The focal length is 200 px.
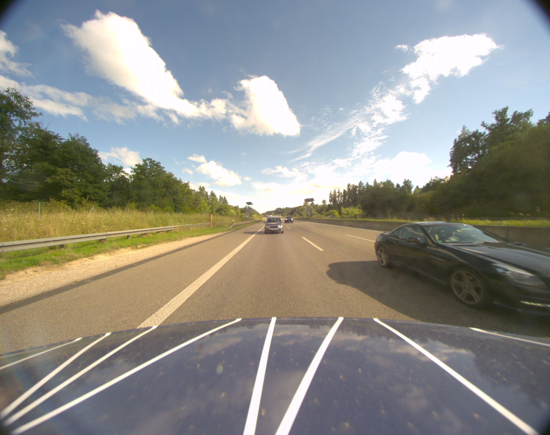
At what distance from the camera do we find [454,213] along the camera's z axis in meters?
37.6

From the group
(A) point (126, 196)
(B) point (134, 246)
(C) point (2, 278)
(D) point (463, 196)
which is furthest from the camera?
(A) point (126, 196)

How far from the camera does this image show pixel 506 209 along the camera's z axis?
2906 centimetres

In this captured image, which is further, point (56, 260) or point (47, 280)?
point (56, 260)

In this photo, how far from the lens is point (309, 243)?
468 inches

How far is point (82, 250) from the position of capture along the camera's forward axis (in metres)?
9.01

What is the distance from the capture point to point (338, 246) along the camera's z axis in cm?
1051

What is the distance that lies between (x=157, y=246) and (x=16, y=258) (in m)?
5.30

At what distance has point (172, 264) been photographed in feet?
24.4

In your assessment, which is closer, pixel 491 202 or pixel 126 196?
pixel 491 202

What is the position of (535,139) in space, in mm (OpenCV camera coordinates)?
(31254, -9344, 23961)

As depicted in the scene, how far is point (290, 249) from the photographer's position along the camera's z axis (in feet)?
32.0

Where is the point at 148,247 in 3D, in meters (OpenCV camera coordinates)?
(-7.23, 1.73, 11.23)

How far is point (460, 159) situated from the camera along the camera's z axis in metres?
78.7

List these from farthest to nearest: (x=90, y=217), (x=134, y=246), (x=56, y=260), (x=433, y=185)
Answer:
(x=433, y=185) > (x=90, y=217) > (x=134, y=246) > (x=56, y=260)

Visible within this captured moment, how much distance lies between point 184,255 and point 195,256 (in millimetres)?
717

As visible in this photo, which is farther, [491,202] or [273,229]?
[491,202]

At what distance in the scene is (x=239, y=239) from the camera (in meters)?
15.6

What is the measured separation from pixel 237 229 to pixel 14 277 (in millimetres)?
21960

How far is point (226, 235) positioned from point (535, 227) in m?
19.0

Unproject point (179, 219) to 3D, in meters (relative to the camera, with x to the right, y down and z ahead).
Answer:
(-13.06, 0.27, 26.84)

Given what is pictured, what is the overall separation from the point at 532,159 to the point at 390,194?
36796mm

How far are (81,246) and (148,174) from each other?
6799 centimetres
